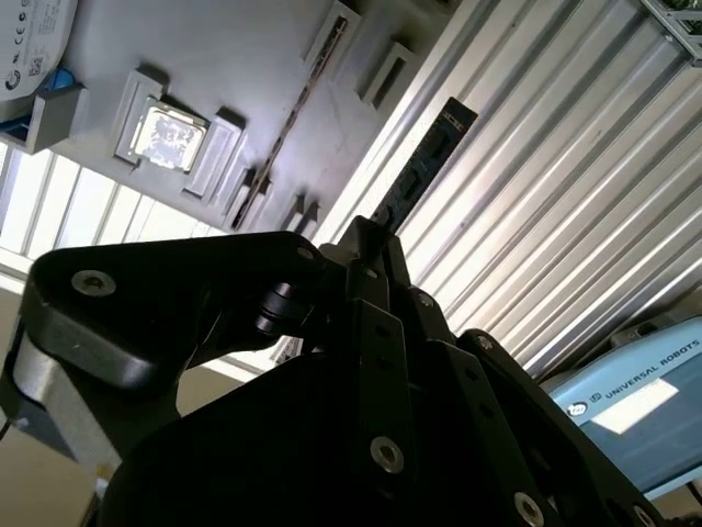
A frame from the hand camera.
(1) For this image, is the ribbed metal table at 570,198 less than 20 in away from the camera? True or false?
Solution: true
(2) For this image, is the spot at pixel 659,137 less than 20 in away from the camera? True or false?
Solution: true
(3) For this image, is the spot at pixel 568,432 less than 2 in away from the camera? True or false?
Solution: false
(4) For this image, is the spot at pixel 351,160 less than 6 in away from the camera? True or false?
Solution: false
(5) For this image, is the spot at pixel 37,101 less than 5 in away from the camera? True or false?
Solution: false
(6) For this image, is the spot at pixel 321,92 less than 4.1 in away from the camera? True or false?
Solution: false
